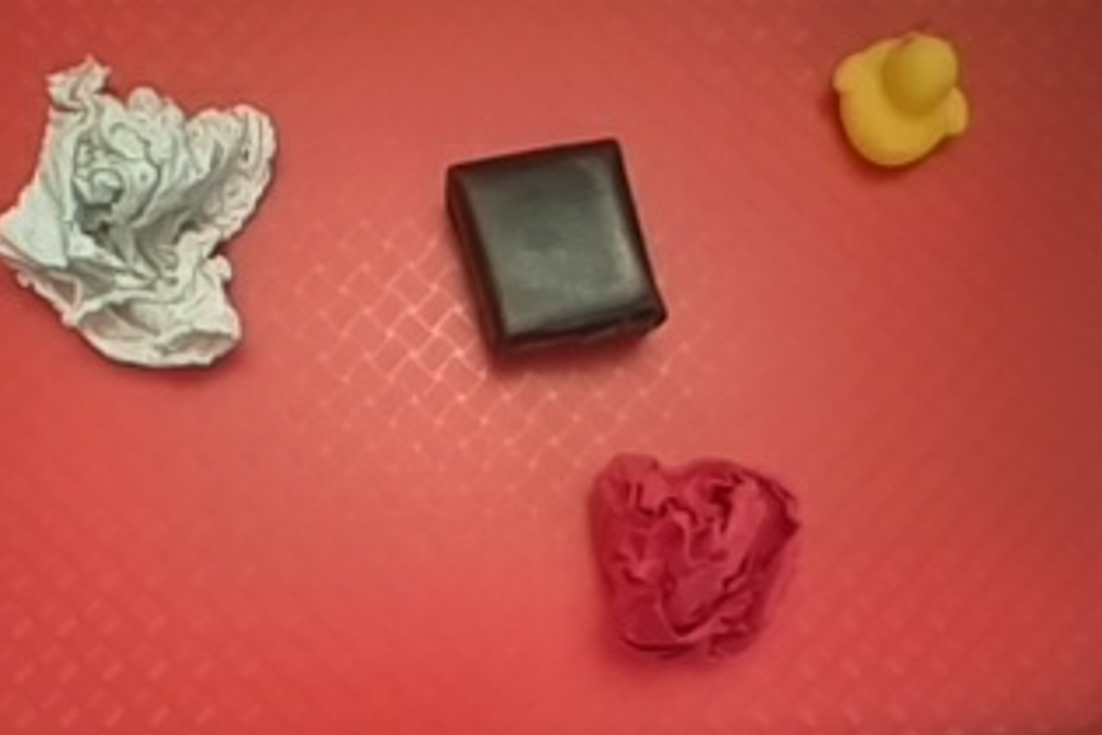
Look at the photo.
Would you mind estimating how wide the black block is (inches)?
1.6in
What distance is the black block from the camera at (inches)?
10.5in
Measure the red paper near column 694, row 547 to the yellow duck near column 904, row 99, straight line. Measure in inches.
4.8in
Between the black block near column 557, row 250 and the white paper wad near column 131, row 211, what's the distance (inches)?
3.9in
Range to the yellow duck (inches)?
10.8in
